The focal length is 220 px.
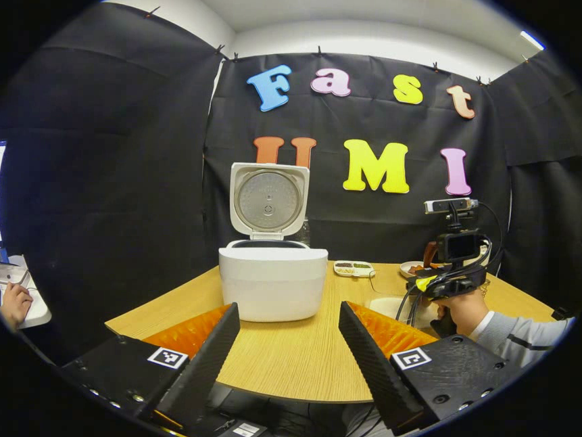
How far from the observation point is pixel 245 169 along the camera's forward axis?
1.928 feet

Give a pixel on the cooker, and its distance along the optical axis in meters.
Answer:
(272, 283), 0.394 meters

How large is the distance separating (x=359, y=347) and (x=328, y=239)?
93.9cm

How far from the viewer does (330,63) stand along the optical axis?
3.096ft

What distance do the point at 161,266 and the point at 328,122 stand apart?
1.150 meters

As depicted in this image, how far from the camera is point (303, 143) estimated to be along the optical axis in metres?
1.022

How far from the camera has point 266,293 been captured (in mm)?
396

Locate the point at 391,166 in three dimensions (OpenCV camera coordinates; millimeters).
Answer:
(491, -289, 946)

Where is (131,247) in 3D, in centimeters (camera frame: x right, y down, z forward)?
(-67.6, 14.7, 72.5)

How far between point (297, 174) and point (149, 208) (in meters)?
0.670

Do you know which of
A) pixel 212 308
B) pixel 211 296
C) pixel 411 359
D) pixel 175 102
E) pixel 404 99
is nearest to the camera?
pixel 411 359

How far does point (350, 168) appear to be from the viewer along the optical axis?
990mm

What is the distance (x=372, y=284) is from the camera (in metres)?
0.645

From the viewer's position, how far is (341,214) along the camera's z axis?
3.307 ft

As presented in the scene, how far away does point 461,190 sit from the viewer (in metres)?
0.834

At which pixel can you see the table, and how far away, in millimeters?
(286, 364), 282 millimeters

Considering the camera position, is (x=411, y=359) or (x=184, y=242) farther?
(x=184, y=242)

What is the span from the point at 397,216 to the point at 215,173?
947 millimetres
